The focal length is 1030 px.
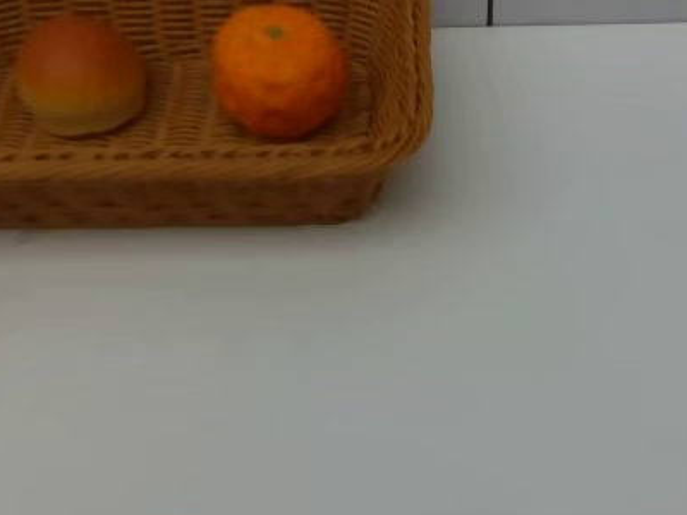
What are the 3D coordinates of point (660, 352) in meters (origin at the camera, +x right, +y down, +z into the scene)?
(0.146, 0.044, 0.467)

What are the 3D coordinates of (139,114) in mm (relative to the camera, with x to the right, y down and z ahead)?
(-115, -81, 608)

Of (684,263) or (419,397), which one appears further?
(684,263)

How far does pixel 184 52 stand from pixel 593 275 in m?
0.288

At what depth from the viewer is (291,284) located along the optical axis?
1.709 ft

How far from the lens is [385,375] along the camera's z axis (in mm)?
473

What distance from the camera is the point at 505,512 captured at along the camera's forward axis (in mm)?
416

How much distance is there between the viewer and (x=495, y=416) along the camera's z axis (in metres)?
0.451

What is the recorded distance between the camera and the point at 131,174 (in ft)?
1.601

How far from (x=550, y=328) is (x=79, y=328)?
226 mm

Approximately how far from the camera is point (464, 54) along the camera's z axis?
0.652 m

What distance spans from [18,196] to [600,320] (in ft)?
0.948

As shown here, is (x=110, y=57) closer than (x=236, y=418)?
No

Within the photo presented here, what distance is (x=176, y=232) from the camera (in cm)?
55.5

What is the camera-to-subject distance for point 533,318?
49.0cm

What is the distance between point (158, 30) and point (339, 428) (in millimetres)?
297

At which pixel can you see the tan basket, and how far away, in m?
(406, 81), 0.529 m
